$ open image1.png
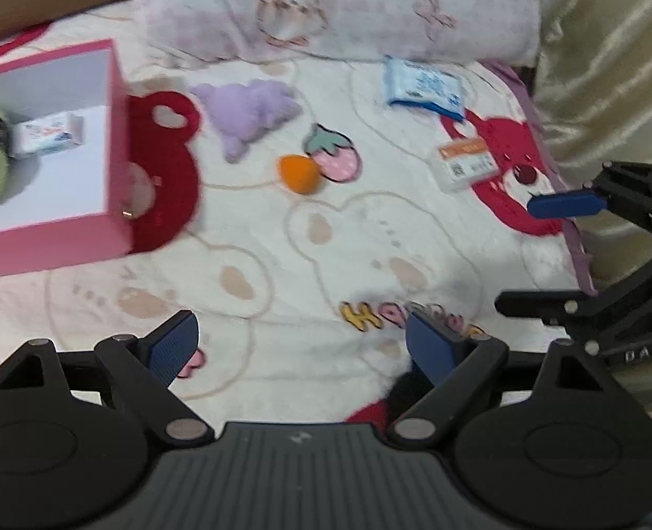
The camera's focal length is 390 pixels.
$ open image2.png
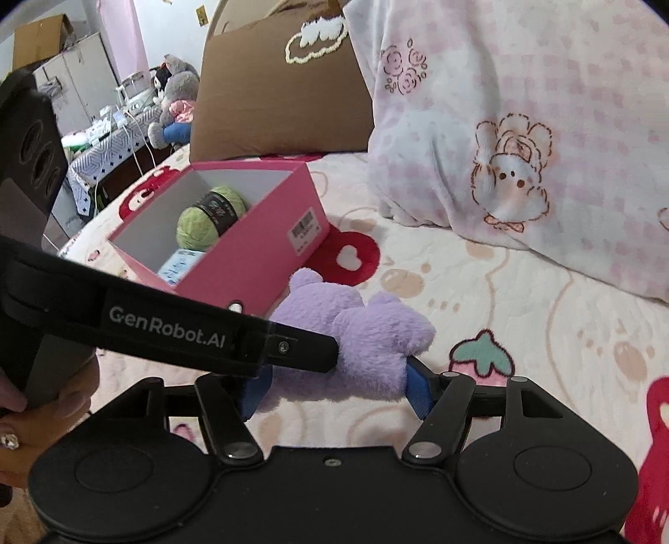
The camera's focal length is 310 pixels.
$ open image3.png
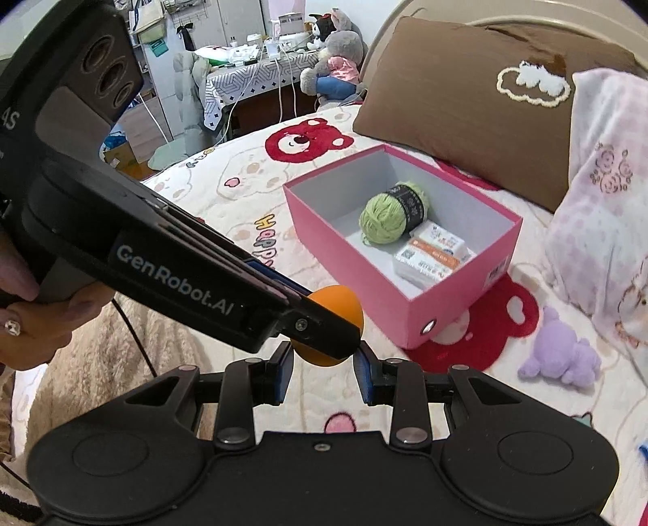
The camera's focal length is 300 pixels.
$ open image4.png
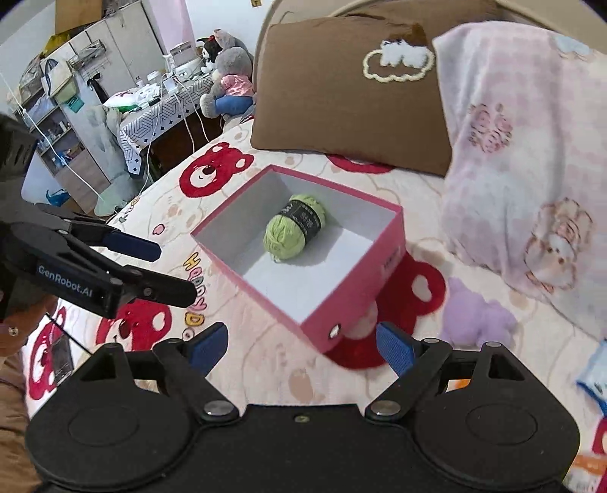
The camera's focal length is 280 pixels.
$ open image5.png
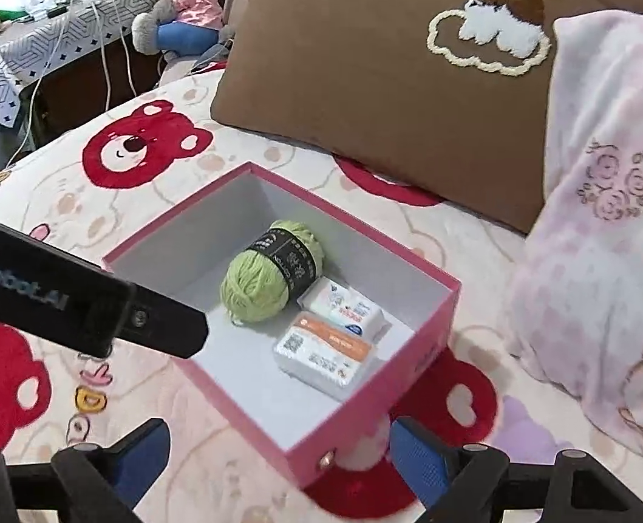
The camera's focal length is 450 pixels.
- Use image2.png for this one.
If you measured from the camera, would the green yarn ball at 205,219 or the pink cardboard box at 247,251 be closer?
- The pink cardboard box is nearer.
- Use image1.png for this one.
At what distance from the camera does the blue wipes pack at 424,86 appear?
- It's about 50.1 cm away.
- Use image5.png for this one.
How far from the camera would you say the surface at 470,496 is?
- It's about 7.0 cm away.
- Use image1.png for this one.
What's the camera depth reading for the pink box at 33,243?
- Estimated at 26.5 cm.
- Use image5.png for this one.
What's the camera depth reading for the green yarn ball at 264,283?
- I'd say 44.0 cm.
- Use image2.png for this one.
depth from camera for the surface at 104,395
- Around 31.8 cm.
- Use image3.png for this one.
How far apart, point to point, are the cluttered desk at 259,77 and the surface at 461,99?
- Estimated: 97.0 cm.
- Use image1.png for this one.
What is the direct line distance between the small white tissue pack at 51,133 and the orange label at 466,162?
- approx 51.0 cm
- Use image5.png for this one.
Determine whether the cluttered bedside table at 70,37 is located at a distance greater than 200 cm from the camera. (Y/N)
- N
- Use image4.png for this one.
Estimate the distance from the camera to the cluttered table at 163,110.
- I'd say 106.9 cm.
